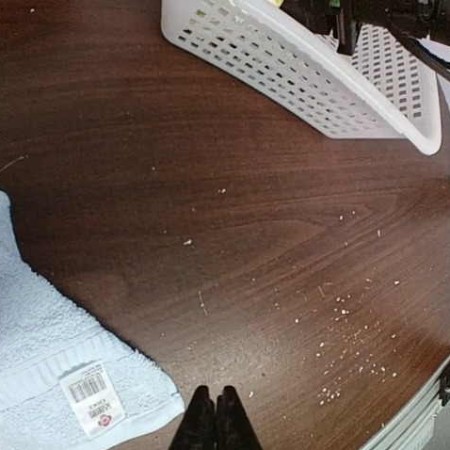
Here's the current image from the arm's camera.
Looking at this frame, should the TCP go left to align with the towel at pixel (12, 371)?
Yes

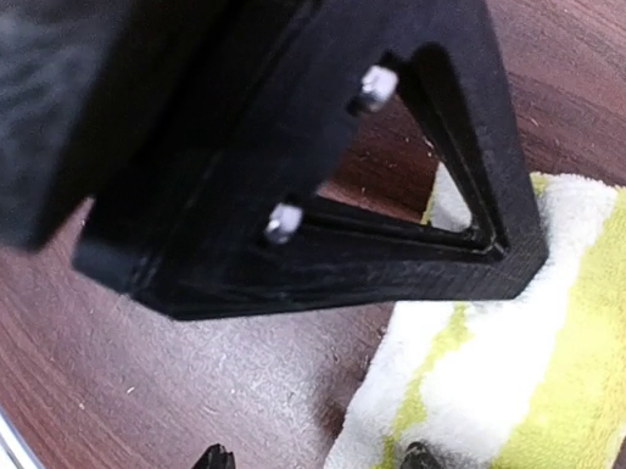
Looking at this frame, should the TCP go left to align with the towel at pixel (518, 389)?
No

